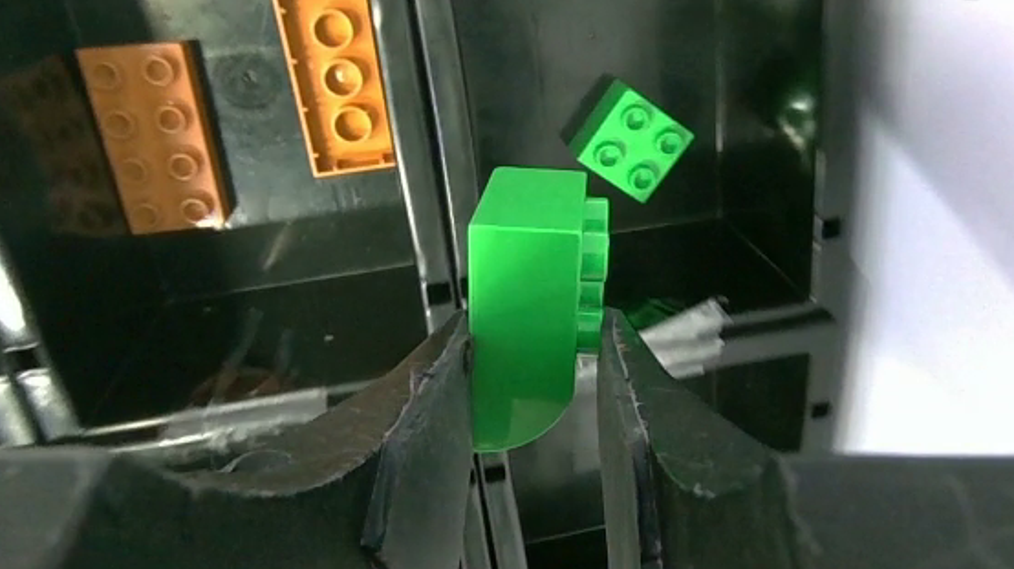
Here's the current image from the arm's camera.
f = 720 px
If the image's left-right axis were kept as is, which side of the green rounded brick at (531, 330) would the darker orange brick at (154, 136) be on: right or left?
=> left
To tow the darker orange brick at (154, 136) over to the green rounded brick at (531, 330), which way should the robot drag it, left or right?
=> right
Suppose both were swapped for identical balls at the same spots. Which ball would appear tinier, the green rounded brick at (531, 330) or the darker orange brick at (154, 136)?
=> the darker orange brick
